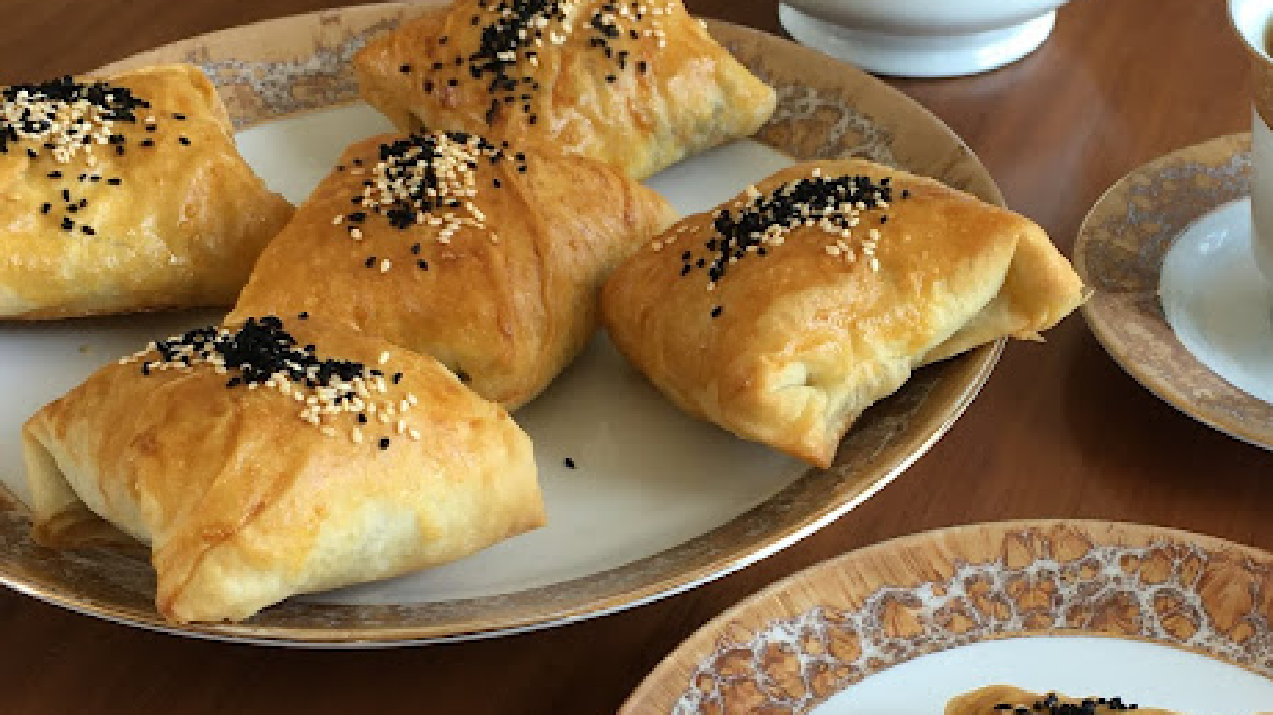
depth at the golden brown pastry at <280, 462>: 48.3 centimeters
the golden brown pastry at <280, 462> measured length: 9.8 centimeters
